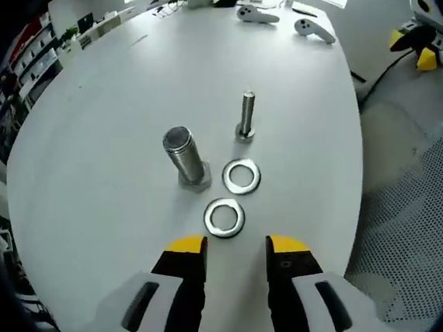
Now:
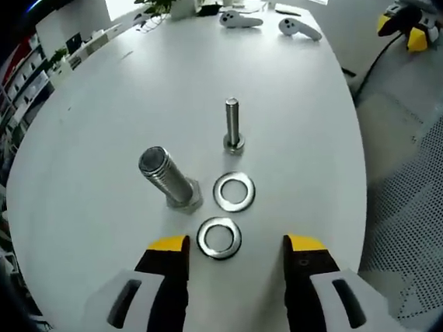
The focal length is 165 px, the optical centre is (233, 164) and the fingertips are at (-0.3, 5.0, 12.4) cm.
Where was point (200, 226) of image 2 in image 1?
[207, 205]
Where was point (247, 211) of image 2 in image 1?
[252, 195]
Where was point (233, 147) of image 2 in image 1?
[244, 135]
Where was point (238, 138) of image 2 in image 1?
[250, 128]
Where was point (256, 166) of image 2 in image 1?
[263, 154]
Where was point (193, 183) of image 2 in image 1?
[205, 164]
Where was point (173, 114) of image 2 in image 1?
[187, 100]
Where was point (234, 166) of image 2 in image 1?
[243, 152]
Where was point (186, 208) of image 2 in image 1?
[196, 187]
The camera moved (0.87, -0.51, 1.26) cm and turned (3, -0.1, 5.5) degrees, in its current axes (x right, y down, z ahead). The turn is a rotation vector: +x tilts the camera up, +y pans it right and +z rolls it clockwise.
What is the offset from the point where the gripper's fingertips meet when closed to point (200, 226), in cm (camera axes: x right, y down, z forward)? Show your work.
In image 1: (207, 205)
Lens distortion: too large to triangulate
Estimated depth: about 12.7 cm
Right of the camera: about -2.8 cm
Down from the camera: about 5.1 cm
Offset = (right, down, depth) - fingertips = (-2.8, 5.1, 12.7) - (-0.3, 5.0, 12.4) = (-2.5, 0.1, 0.3) cm
Between the fingers? maybe
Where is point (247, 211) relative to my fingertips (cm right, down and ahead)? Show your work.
In image 1: (252, 195)
Lens distortion: small
With the camera's turn undone = (252, 195) rotated by (-3, 0.1, -5.5) degrees = (256, 202)
Shift in x = 256 - 247 = 9 px, too small to triangulate
Estimated depth: about 13.4 cm
Right of the camera: about 1.2 cm
Down from the camera: about 4.0 cm
Offset = (right, down, depth) - fingertips = (1.2, 4.0, 13.4) - (-0.3, 5.0, 12.4) = (1.5, -1.0, 1.0) cm
Between the fingers? maybe
